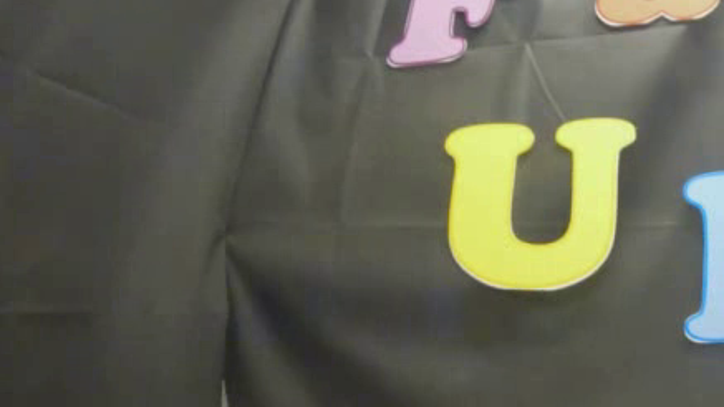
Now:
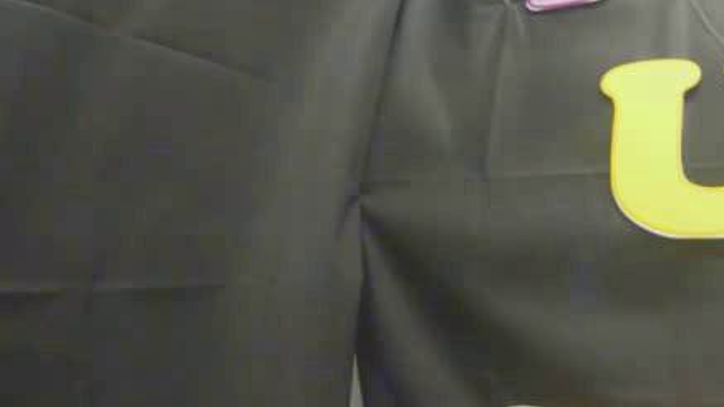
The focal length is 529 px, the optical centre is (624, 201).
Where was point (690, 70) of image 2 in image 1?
[524, 135]
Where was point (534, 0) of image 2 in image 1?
[394, 57]
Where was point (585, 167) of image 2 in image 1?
[428, 220]
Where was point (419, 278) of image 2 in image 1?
[279, 315]
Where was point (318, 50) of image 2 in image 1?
[198, 92]
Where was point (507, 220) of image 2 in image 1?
[356, 265]
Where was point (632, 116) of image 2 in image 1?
[469, 176]
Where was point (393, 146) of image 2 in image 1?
[258, 189]
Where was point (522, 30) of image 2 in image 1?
[381, 85]
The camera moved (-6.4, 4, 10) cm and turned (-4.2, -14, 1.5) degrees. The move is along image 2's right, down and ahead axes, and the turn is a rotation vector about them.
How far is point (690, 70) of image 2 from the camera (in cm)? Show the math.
In image 1: (524, 135)
Lens distortion: too large to triangulate
Depth by eye ≈ 86.0 cm
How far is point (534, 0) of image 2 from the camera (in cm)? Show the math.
In image 1: (394, 57)
Lens distortion: too large to triangulate
Depth by eye ≈ 103.7 cm
